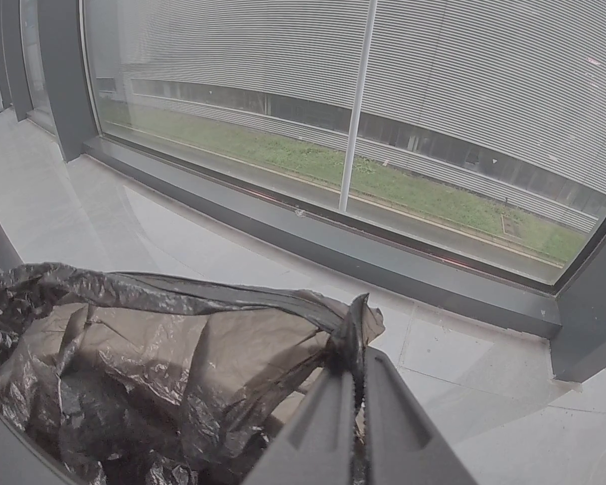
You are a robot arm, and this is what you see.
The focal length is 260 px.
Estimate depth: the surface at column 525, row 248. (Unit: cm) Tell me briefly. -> Measured from the camera, the surface at column 525, row 248 is 33.2 cm away.
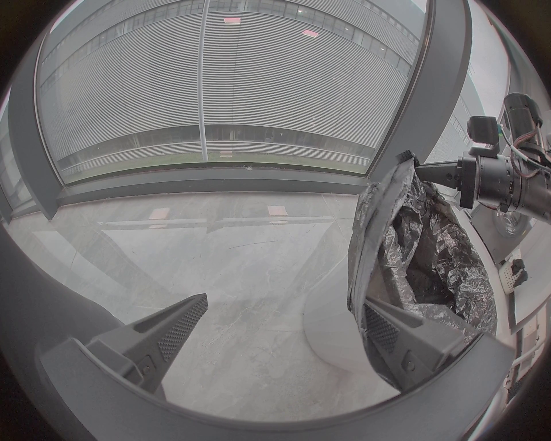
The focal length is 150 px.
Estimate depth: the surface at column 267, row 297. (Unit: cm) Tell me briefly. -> Measured from the camera, the surface at column 267, row 297 is 26.3 cm away.
